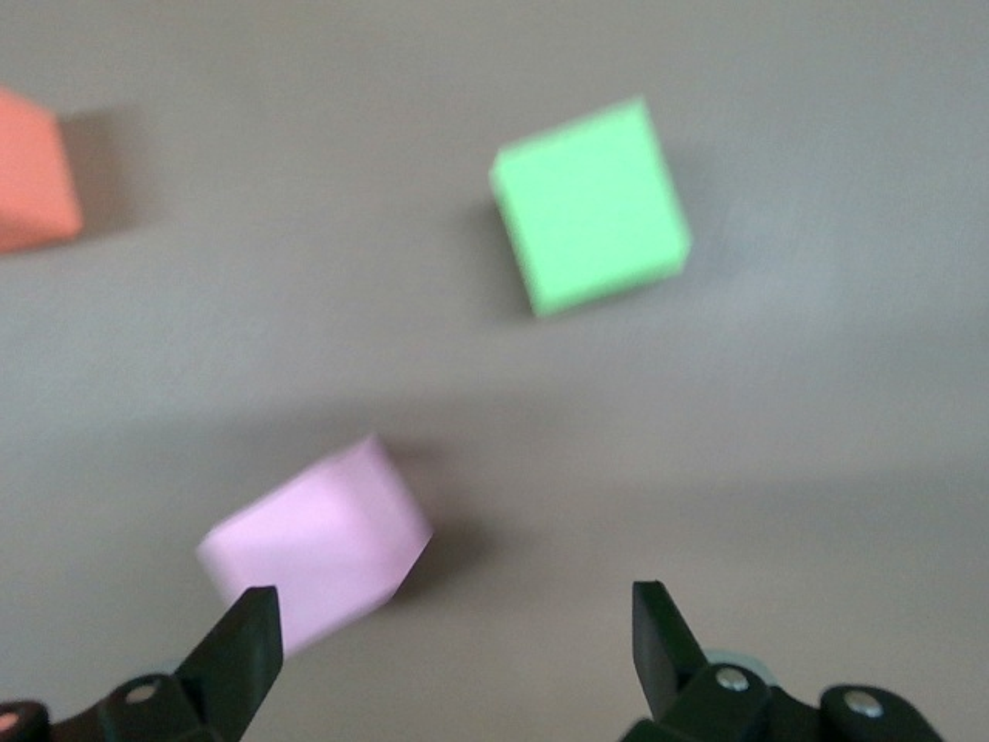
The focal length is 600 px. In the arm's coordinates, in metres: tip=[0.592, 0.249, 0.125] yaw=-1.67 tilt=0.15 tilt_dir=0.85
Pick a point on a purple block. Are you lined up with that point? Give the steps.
Purple block: pixel (337, 537)
Spot straight below the gripper: (504, 489)
Offset right in the picture ≈ -0.060 m
Offset up in the picture ≈ -0.006 m
Picture right, in the arm's axes = (cos(yaw), sin(yaw)) = (cos(-1.67), sin(-1.67)) = (-0.099, -0.995)
Picture up, in the arm's axes = (-sin(yaw), cos(yaw)) = (0.995, -0.099)
Move = offset right × picture right + offset up × picture up = -0.060 × (-0.099, -0.995) + (-0.006) × (0.995, -0.099) = (0.000, 0.060) m
New position = tip + move = (0.592, 0.249) + (0.000, 0.060) = (0.592, 0.309) m
Distance to move = √(0.000² + 0.060²) = 0.060 m
Lined up (within 0.02 m)? 0.060 ≥ 0.02, so no
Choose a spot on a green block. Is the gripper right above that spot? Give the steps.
Green block: pixel (584, 194)
Spot straight below the gripper: (504, 489)
Offset right in the picture ≈ 0.037 m
Offset up in the picture ≈ 0.123 m
Picture right, in the arm's axes = (cos(yaw), sin(yaw)) = (cos(-1.67), sin(-1.67)) = (-0.099, -0.995)
Picture up, in the arm's axes = (-sin(yaw), cos(yaw)) = (0.995, -0.099)
Move = offset right × picture right + offset up × picture up = 0.037 × (-0.099, -0.995) + 0.123 × (0.995, -0.099) = (0.119, -0.049) m
New position = tip + move = (0.592, 0.249) + (0.119, -0.049) = (0.711, 0.200) m
Distance to move = √(0.119² + (-0.049)²) = 0.129 m
Lined up (within 0.02 m)? 0.129 ≥ 0.02, so no
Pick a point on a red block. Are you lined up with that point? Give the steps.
Red block: pixel (39, 207)
Spot straight below the gripper: (504, 489)
Offset right in the picture ≈ -0.220 m
Offset up in the picture ≈ 0.138 m
Picture right, in the arm's axes = (cos(yaw), sin(yaw)) = (cos(-1.67), sin(-1.67)) = (-0.099, -0.995)
Picture up, in the arm's axes = (-sin(yaw), cos(yaw)) = (0.995, -0.099)
Move = offset right × picture right + offset up × picture up = -0.220 × (-0.099, -0.995) + 0.138 × (0.995, -0.099) = (0.159, 0.205) m
New position = tip + move = (0.592, 0.249) + (0.159, 0.205) = (0.751, 0.454) m
Distance to move = √(0.159² + 0.205²) = 0.259 m
Lined up (within 0.02 m)? 0.259 ≥ 0.02, so no
